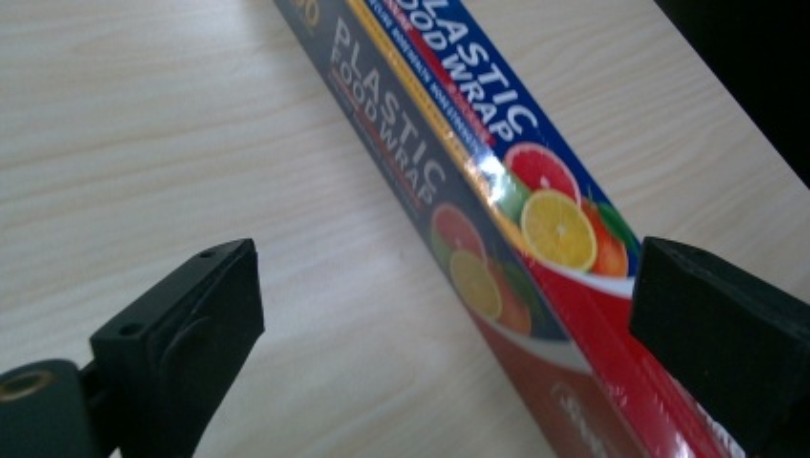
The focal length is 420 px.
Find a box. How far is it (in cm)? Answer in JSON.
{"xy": [528, 233], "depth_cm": 14.3}
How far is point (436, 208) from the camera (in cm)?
17.0
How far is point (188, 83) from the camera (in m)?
0.187
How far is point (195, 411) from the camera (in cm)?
6.8
